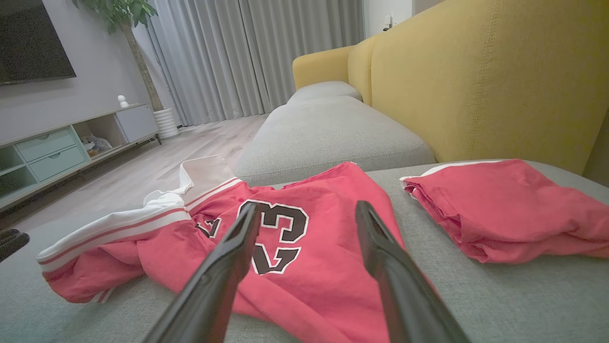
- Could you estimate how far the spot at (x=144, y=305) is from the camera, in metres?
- That's 0.222 metres.
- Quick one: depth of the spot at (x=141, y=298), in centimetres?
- About 22.9 centimetres from the camera.
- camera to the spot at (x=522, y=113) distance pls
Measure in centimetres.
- Roughly 46.0 centimetres.
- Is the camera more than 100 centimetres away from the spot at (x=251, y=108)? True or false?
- True.
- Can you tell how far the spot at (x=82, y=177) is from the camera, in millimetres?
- It's about 2047 millimetres away.
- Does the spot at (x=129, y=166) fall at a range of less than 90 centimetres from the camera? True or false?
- False.
